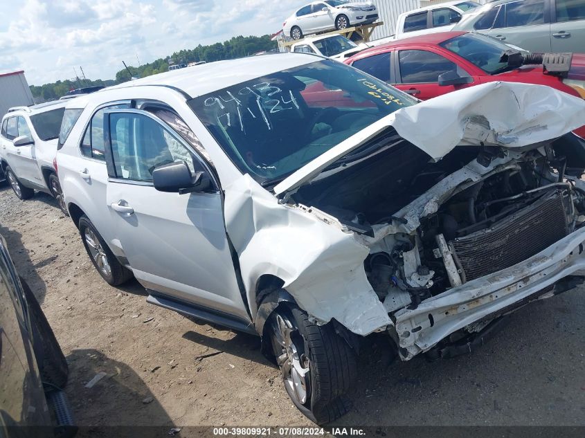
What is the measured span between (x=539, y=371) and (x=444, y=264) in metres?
0.95

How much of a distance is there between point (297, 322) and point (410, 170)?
1382mm

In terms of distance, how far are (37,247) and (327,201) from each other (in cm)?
624

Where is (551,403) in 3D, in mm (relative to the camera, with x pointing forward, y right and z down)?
(2873, 1431, 1017)

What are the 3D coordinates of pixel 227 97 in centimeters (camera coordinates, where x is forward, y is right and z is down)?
(366, -46, -86)

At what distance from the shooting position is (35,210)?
1031 centimetres

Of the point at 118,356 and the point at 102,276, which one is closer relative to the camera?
the point at 118,356

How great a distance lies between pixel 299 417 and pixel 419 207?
4.87 ft

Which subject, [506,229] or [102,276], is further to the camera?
[102,276]

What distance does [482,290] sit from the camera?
2.82 meters

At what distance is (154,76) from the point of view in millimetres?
4605

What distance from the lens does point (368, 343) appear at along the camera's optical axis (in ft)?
10.7

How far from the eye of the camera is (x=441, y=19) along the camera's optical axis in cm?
1439

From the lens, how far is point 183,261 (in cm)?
372

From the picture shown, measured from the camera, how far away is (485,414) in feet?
9.52

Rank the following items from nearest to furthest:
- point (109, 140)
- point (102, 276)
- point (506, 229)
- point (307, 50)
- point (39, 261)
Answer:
1. point (506, 229)
2. point (109, 140)
3. point (102, 276)
4. point (39, 261)
5. point (307, 50)

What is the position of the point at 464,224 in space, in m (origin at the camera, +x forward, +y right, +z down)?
(3.30, 1.09, 0.04)

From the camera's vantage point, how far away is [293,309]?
2.87 meters

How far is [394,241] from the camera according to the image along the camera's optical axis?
9.66 ft

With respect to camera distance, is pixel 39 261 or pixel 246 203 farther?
pixel 39 261

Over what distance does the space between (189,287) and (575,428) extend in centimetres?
256

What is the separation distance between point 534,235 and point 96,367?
3.52 m

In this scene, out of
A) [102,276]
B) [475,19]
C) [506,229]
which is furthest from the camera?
[475,19]
